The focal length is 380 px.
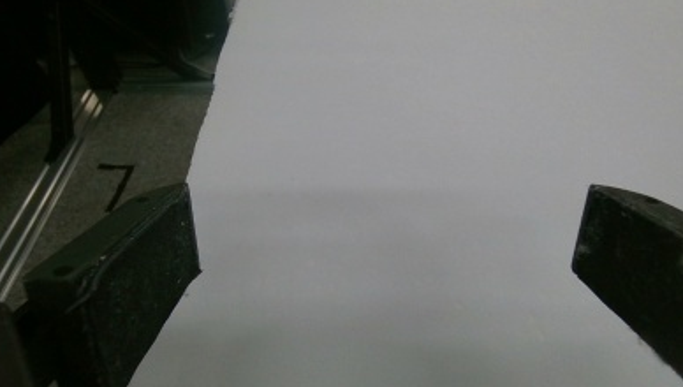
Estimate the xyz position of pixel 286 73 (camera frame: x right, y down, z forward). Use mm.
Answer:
(-40, -86, 272)

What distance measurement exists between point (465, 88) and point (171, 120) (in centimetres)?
115.8

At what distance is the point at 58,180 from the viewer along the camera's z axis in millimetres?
854

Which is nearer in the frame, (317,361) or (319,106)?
(317,361)

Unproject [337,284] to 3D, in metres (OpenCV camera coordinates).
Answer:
(-0.002, 0.044, 0.185)

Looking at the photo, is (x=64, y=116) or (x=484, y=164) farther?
(x=64, y=116)

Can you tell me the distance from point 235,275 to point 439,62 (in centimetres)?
20.8

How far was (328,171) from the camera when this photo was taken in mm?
223

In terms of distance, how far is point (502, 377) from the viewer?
6.28 inches

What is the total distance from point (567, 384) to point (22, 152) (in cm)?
139.4

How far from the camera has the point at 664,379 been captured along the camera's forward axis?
0.512 feet

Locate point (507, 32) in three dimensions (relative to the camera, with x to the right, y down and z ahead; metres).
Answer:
(0.135, -0.131, 0.306)

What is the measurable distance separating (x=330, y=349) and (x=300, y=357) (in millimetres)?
13

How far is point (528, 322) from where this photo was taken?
0.173m

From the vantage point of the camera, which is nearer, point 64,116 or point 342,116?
point 342,116

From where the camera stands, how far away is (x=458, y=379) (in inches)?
6.29

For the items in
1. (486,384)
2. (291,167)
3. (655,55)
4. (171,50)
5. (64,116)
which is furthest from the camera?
(171,50)

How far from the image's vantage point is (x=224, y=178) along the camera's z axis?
0.219m

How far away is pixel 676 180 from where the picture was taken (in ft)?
0.710

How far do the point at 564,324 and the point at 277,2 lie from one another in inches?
12.56

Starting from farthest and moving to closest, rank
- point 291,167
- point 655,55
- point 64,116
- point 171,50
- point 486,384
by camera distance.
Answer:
1. point 171,50
2. point 64,116
3. point 655,55
4. point 291,167
5. point 486,384

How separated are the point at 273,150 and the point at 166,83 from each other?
107.5 centimetres

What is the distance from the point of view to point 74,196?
103.6 centimetres
